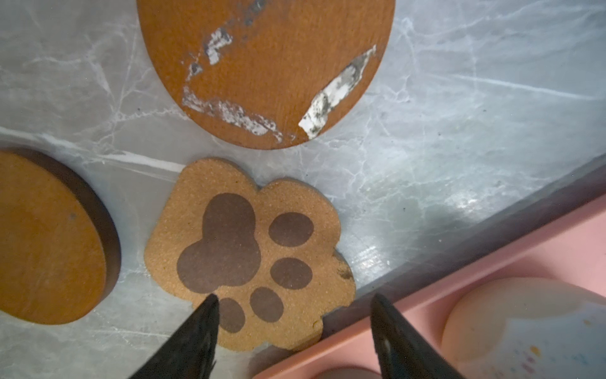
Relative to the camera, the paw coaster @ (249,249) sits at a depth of 12.4 centimeters.
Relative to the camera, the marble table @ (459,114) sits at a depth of 10.4 centimeters.
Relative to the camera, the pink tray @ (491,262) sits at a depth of 10.8 centimeters.
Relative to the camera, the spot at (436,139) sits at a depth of 10.7 centimeters.
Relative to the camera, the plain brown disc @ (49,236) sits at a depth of 12.5 centimeters.
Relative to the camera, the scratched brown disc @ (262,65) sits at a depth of 9.4 centimeters.
